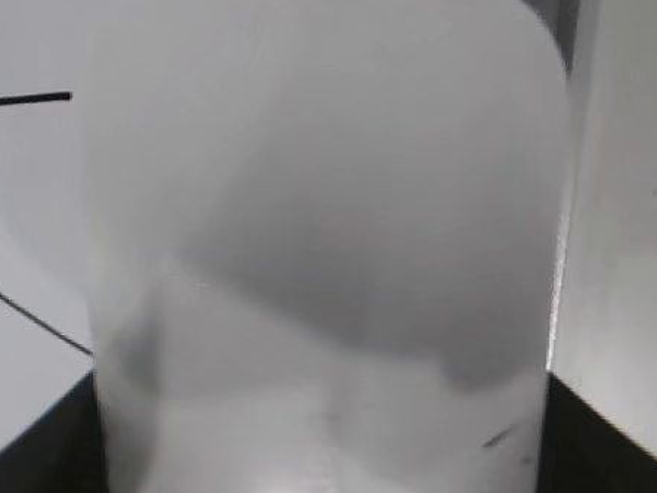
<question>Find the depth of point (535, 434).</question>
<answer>9.8 centimeters</answer>
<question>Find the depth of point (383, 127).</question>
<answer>8.8 centimeters</answer>
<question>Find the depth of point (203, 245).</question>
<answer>9.4 centimeters</answer>
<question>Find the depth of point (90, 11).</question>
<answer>16.1 centimeters</answer>
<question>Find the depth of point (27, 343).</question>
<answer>19.1 centimeters</answer>
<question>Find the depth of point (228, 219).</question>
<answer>9.2 centimeters</answer>
